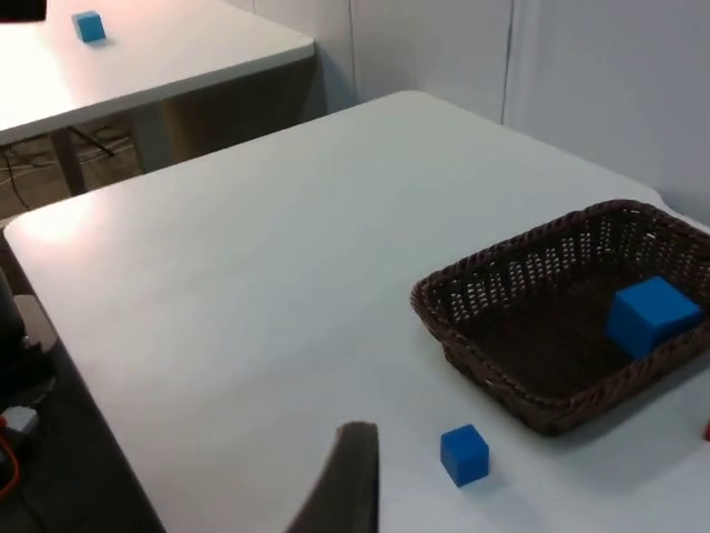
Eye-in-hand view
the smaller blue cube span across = 39 millimetres.
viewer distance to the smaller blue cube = 510 millimetres.
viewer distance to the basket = 653 millimetres.
